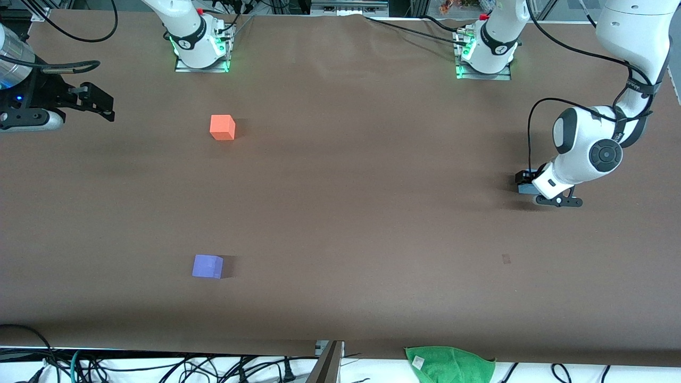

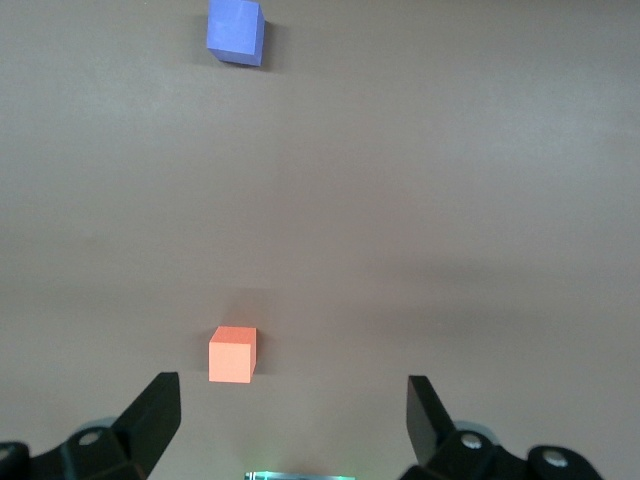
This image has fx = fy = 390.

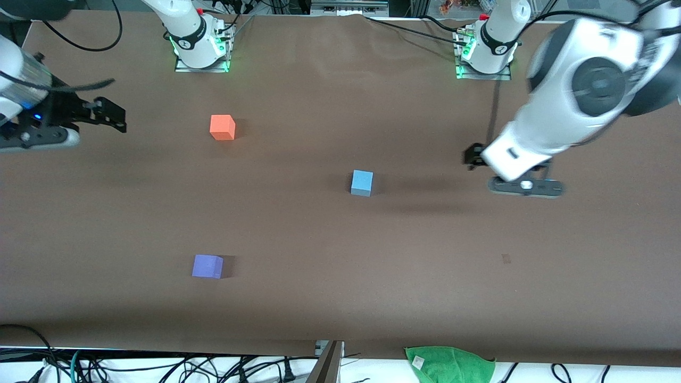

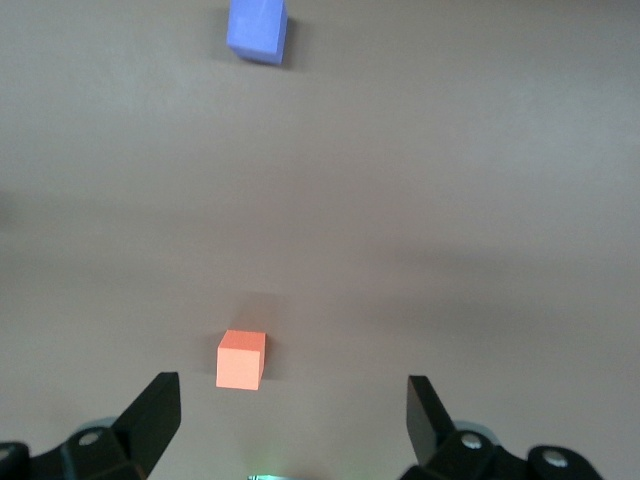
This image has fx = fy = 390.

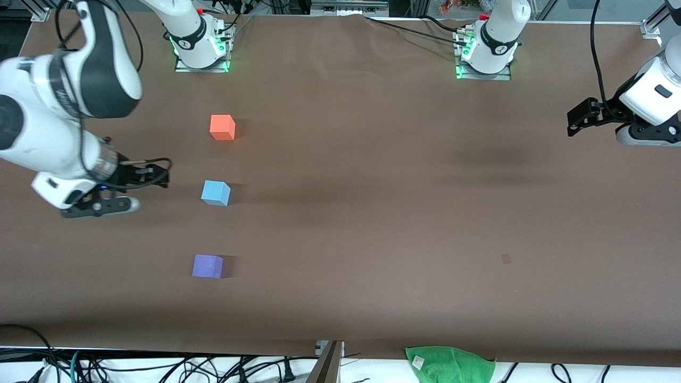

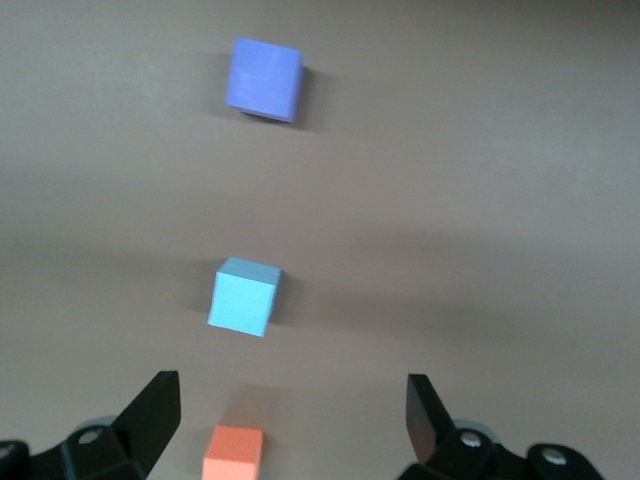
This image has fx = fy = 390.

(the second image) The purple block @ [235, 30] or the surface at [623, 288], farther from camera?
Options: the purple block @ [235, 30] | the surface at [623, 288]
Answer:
the surface at [623, 288]
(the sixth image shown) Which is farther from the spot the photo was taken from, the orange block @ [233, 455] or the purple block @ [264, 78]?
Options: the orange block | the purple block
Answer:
the orange block
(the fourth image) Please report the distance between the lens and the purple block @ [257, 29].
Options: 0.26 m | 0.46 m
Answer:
0.46 m
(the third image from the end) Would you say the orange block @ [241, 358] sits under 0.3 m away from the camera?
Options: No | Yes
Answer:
No
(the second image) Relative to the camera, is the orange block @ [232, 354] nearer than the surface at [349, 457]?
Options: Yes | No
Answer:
Yes
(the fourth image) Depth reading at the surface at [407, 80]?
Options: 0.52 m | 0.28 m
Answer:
0.52 m
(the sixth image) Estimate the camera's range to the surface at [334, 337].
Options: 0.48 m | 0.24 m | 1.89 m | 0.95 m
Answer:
0.48 m
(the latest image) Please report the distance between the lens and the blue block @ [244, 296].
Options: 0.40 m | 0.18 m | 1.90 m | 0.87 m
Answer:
0.40 m
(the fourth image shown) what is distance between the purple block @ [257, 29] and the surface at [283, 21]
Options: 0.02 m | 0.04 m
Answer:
0.04 m
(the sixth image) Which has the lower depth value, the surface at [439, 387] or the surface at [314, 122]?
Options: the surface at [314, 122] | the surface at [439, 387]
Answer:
the surface at [314, 122]
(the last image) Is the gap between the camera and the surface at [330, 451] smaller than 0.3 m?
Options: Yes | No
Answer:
No
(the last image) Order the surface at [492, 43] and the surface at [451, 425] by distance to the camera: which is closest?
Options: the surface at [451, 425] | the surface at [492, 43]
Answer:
the surface at [451, 425]
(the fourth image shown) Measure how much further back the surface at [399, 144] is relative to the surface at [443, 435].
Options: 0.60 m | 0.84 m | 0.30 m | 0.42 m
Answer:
0.42 m
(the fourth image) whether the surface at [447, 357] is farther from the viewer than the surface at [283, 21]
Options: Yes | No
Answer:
Yes
